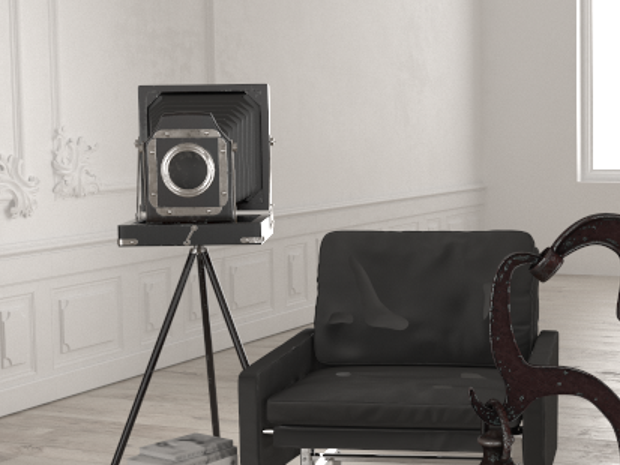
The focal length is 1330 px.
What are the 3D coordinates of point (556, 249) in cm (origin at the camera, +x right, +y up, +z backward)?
(14, -1, -72)

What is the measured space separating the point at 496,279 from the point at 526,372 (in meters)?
0.05

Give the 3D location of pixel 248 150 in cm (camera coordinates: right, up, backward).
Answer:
(-23, 31, -510)

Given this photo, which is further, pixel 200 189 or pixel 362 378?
pixel 200 189

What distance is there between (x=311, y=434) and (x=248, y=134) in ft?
4.59

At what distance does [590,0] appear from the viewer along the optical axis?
1156cm

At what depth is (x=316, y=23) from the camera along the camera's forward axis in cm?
912

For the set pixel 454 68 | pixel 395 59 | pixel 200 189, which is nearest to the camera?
pixel 200 189

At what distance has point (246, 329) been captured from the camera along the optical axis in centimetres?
835

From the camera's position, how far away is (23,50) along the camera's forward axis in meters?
6.50

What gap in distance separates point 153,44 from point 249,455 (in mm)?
3744

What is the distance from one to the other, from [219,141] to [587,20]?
24.6 ft

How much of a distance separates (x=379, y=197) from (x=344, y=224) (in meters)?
0.62

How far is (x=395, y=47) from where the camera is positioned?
1028 cm

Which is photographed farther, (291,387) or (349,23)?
(349,23)

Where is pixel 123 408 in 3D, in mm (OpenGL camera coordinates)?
(-896, -854, -6532)

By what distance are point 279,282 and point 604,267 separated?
395 cm

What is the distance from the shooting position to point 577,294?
10.3 metres

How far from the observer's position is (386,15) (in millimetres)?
10129

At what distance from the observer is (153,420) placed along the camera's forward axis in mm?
6242

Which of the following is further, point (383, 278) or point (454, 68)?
point (454, 68)

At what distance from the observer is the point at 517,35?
11.8m

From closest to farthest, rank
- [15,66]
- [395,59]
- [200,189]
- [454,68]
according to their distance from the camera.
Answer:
1. [200,189]
2. [15,66]
3. [395,59]
4. [454,68]
